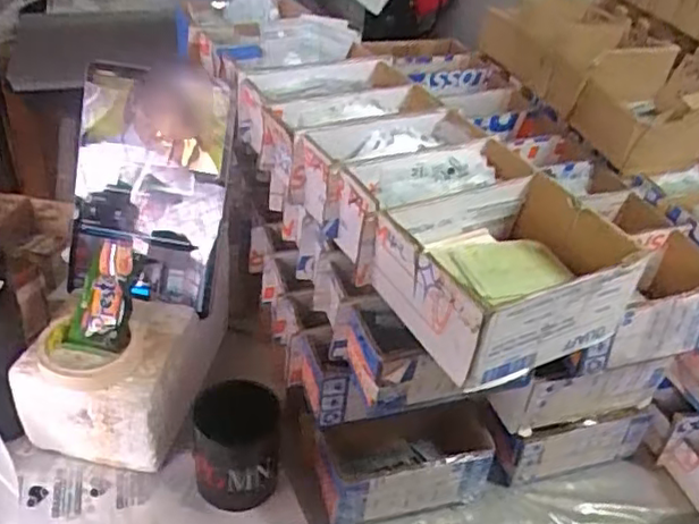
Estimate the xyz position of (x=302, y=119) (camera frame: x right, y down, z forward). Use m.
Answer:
(-0.046, -0.138, 0.681)

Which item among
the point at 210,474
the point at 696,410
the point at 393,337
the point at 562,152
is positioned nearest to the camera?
the point at 393,337

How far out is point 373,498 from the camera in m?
0.65

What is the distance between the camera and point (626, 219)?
773 mm

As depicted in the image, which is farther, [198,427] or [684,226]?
[684,226]

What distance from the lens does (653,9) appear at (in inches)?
35.56

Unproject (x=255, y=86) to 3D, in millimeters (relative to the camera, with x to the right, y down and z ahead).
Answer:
(-94, -176, 707)

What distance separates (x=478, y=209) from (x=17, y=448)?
512 mm

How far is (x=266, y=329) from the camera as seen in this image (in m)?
0.86

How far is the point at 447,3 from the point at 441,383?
3.966 ft

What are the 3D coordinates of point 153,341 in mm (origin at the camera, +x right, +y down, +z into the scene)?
(-196, 80, 700)

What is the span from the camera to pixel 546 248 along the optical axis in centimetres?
59.6

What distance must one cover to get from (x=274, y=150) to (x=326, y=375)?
22.3 centimetres

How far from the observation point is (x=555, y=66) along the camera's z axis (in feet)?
3.05

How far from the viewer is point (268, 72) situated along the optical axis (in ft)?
2.35

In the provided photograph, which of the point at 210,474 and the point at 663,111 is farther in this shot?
the point at 663,111

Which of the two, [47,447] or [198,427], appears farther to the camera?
[47,447]

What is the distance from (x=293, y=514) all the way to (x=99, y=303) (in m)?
0.27

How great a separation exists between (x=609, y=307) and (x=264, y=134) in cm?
35.7

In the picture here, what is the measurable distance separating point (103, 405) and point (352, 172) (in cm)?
31.9

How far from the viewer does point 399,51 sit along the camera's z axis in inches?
42.41

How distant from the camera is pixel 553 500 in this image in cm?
70.9

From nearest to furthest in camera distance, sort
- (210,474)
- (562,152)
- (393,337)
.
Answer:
(393,337), (210,474), (562,152)
